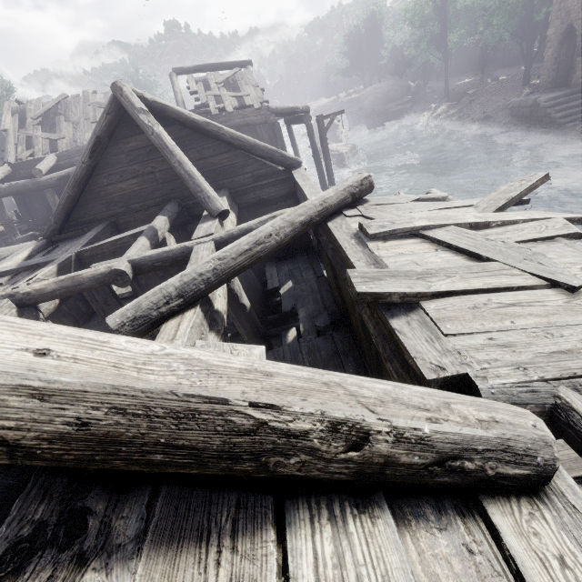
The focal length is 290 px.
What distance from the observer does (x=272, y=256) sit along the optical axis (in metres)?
11.3

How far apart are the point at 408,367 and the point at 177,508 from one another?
2.05m

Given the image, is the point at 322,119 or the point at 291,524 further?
the point at 322,119

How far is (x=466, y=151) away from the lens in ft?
75.6

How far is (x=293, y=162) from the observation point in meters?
9.10

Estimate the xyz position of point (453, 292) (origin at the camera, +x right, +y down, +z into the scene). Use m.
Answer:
(1.55, 0.01, 2.78)

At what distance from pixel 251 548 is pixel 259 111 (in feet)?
62.1

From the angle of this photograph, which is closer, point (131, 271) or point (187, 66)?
point (131, 271)

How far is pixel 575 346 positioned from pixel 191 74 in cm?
2278

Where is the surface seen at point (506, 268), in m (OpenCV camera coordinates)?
(2.28, -0.24, 3.07)

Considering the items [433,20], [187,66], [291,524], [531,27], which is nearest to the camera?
[291,524]

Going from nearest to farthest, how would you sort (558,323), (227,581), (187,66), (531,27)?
(227,581) → (558,323) → (187,66) → (531,27)

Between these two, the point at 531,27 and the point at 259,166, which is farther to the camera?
the point at 531,27

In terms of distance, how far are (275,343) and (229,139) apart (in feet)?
21.9

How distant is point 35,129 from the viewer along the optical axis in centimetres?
1594

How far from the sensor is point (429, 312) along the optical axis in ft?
8.52

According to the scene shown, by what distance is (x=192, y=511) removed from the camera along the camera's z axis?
104 centimetres

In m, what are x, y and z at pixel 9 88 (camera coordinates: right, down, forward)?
(-25.54, -18.36, 26.41)

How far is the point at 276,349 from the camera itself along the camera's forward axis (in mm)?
7086

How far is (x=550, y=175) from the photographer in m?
16.4

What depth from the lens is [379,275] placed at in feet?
9.85

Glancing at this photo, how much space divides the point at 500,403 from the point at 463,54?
221 ft

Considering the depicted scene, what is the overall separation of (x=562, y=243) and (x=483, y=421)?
11.8 ft
